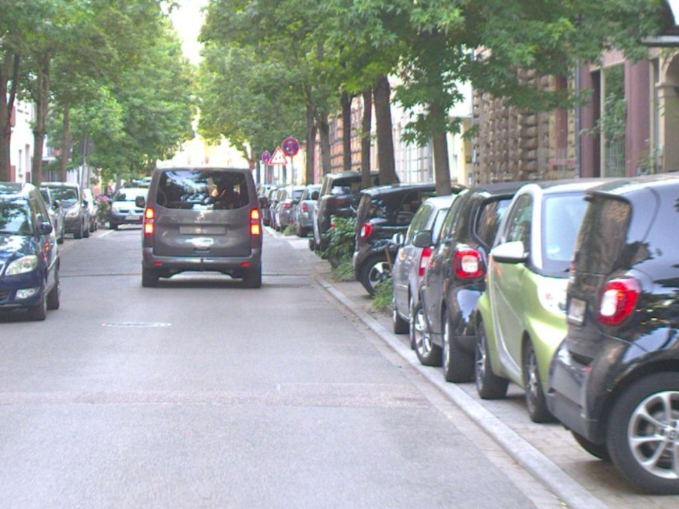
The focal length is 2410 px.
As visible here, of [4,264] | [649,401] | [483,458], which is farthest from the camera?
[4,264]

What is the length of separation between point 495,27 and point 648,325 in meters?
18.1

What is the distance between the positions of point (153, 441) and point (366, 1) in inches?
511

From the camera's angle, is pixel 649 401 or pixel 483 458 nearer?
pixel 649 401

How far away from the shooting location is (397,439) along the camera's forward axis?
1491cm

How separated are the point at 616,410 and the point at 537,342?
4.36 m

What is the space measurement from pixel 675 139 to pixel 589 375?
26411 millimetres

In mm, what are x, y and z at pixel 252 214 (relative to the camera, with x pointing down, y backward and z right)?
(-605, -36390, -1320)

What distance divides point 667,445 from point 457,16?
15354 millimetres

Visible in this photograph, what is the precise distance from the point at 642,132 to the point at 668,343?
2700 cm

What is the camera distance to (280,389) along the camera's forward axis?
1829cm

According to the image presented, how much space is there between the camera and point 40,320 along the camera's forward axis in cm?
2832

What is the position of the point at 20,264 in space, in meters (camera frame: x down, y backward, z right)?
(0.12, -27.34, -3.63)

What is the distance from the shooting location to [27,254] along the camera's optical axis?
27.5 m

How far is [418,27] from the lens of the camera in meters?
28.3

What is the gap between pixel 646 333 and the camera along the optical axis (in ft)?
38.1

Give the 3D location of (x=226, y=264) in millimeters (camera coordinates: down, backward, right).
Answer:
(155, -36242, -1693)

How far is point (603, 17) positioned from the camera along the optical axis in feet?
96.1

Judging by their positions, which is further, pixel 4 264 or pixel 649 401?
pixel 4 264

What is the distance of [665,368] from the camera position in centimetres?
1143

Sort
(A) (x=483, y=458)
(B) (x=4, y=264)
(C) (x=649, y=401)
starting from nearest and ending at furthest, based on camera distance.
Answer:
(C) (x=649, y=401), (A) (x=483, y=458), (B) (x=4, y=264)

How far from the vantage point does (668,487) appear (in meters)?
11.5
